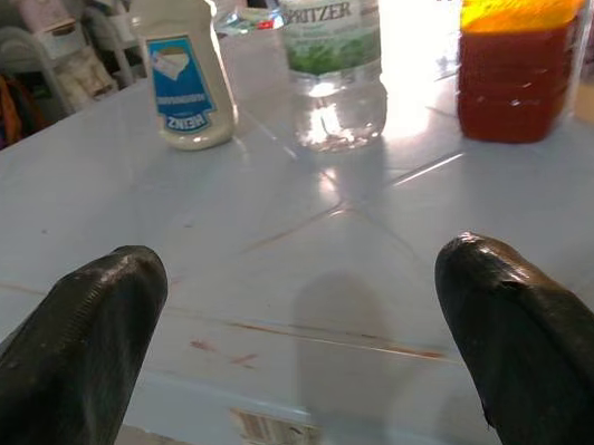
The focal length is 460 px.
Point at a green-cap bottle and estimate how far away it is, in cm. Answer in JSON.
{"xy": [336, 56], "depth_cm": 27.0}
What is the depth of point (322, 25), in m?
0.258
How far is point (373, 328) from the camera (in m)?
0.168
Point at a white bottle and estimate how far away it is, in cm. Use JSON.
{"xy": [185, 78], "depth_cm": 32.3}
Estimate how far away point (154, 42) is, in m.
0.306
